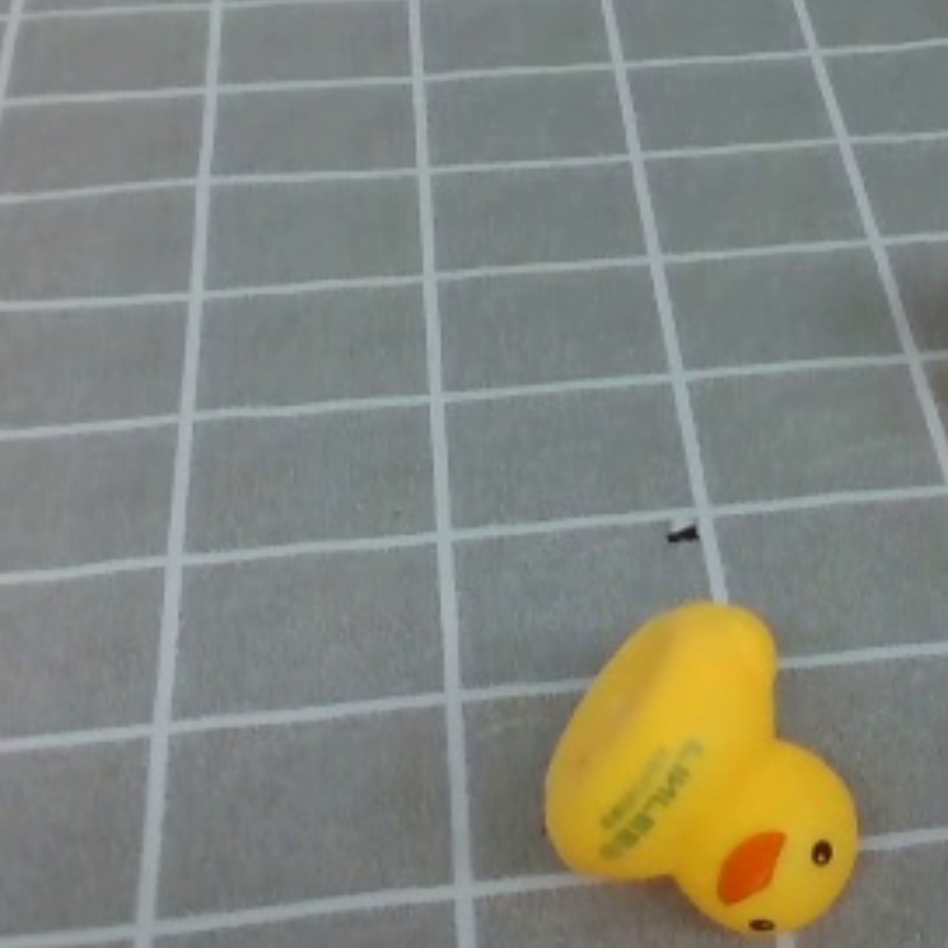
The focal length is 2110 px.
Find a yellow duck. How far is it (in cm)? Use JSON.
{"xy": [676, 785], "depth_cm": 32.1}
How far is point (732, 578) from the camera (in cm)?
40.4
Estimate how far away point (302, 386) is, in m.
0.447
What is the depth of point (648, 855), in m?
0.326
